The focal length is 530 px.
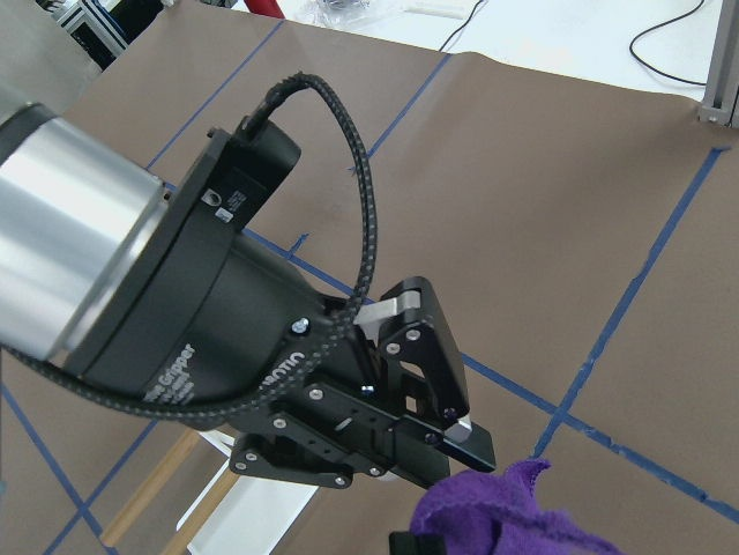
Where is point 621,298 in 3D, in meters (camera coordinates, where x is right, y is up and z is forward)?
(0.254, -0.023, 0.541)

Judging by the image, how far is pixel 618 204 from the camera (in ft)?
1.949

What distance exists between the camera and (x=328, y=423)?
242 millimetres

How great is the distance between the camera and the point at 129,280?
0.616ft

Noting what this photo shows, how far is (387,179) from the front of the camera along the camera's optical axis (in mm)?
739

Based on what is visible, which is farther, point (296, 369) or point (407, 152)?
point (407, 152)

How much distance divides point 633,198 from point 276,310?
1.675 ft

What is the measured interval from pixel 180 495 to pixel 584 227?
1.808 feet

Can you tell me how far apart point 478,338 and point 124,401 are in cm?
43.0

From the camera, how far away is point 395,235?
27.00 inches

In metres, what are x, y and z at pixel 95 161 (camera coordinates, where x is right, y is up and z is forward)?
(-0.096, 0.040, 0.187)

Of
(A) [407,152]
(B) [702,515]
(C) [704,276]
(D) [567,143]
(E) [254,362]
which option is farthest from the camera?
(A) [407,152]

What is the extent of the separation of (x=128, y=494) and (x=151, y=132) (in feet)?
2.197

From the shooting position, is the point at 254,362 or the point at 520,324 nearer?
the point at 254,362

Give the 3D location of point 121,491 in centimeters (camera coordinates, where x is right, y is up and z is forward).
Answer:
(-30.2, -26.2, 64.6)

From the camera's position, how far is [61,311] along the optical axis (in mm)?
181

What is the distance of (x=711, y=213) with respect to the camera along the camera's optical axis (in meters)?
0.551

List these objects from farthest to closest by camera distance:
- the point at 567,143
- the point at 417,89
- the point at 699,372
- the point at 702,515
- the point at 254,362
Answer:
the point at 417,89
the point at 567,143
the point at 699,372
the point at 702,515
the point at 254,362

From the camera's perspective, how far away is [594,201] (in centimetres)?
60.6

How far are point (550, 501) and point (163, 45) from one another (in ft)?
3.868

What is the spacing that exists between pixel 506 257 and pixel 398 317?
16.35 inches

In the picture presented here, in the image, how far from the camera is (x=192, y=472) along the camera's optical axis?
2.044ft

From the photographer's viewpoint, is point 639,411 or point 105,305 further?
point 639,411
